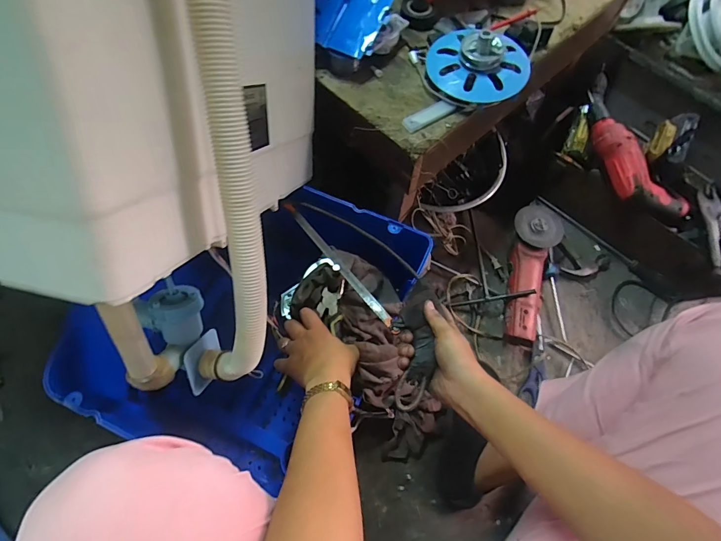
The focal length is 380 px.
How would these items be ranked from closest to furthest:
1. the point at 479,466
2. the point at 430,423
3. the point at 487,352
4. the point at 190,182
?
the point at 190,182 < the point at 479,466 < the point at 430,423 < the point at 487,352

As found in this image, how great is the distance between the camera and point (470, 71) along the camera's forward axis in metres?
0.566

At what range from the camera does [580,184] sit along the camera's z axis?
2.734 feet

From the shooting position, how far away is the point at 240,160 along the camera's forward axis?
33.0 centimetres

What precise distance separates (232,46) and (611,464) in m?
0.474

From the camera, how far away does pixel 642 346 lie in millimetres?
466

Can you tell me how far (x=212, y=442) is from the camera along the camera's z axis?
0.626m

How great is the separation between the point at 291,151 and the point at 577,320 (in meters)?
0.665

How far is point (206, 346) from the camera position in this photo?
0.467 metres

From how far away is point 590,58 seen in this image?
2.827 feet

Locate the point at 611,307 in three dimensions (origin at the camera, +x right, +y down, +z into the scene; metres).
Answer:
(0.532, 0.078, 0.815)

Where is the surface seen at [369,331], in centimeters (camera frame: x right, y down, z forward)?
(1.4, 9.7, 60.5)

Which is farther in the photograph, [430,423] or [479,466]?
[430,423]

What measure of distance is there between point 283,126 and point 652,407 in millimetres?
562

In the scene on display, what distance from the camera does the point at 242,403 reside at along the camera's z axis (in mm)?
651

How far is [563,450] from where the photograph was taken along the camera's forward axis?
357 mm

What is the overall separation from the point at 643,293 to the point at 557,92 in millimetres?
511

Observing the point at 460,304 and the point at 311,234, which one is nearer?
the point at 311,234

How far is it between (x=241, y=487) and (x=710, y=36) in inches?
44.64

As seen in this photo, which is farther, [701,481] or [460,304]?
[460,304]

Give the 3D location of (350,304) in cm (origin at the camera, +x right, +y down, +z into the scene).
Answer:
(-1.5, 5.2, 58.5)

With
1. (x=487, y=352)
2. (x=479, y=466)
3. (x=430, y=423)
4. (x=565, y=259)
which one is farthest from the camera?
(x=565, y=259)

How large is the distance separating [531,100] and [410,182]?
1.716ft
